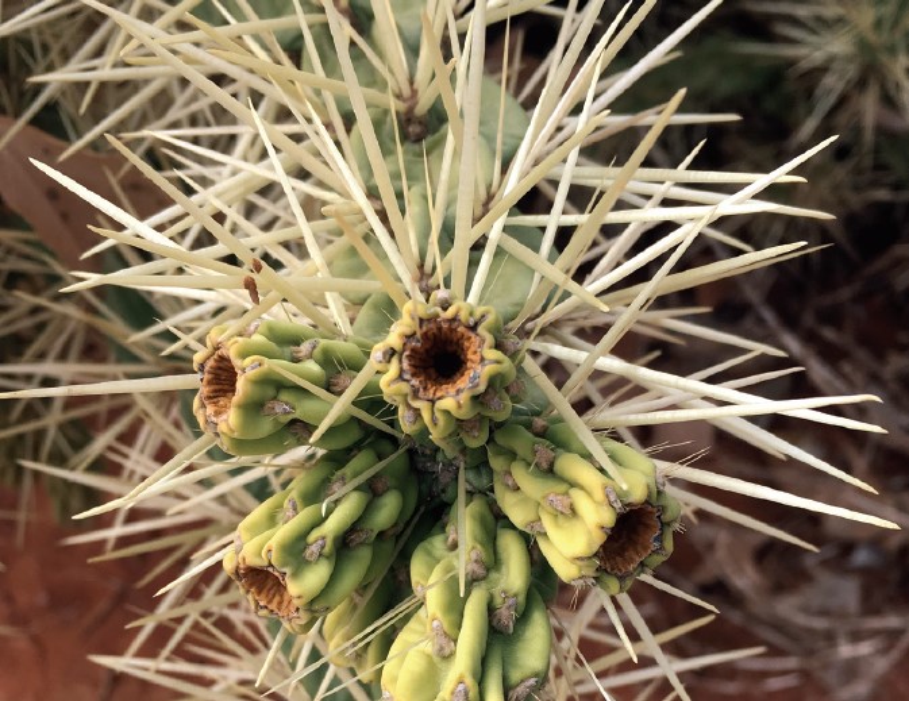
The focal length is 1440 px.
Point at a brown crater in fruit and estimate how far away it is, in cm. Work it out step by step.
Pixel: (442, 359)
Opposite edges: (409, 384), (476, 332)
Apparent span = sqrt((476 - 409)**2 + (384 - 332)**2) = 85 px
True span ~ 1.2 cm
Depth = focal length * true span / apparent span = 1440 * 1.2 / 85 = 20.3 cm
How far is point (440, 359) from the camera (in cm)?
21.0
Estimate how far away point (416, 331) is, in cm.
20.3
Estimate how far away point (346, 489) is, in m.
0.224
